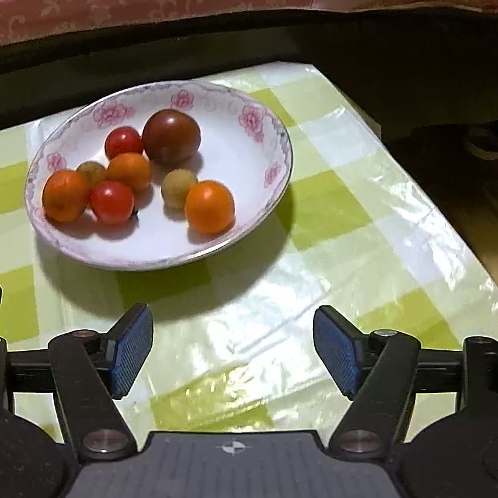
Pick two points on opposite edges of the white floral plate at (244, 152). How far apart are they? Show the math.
Actual size ~ 17.8 cm
Edges: (29, 216), (288, 134)
Size in the image = sqrt((288 - 29)**2 + (216 - 134)**2) = 272 px
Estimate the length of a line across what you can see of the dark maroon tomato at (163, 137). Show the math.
Actual size ~ 4.1 cm
Edges: (142, 137), (200, 137)
Size in the image = 200 - 142 = 58 px
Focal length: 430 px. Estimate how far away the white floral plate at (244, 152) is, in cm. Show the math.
Depth = focal length * actual size / size in the image = 430 * 17.8 / 272 = 28.1 cm
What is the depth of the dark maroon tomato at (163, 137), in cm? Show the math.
Depth = focal length * actual size / size in the image = 430 * 4.1 / 58 = 30.4 cm
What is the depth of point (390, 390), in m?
0.070
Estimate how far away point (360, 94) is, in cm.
44.9
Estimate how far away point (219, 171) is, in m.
0.306
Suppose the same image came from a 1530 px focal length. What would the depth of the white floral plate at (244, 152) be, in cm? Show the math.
Depth = focal length * actual size / size in the image = 1530 * 17.8 / 272 = 100.1 cm
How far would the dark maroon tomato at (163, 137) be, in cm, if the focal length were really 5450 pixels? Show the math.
Depth = focal length * actual size / size in the image = 5450 * 4.1 / 58 = 385.3 cm
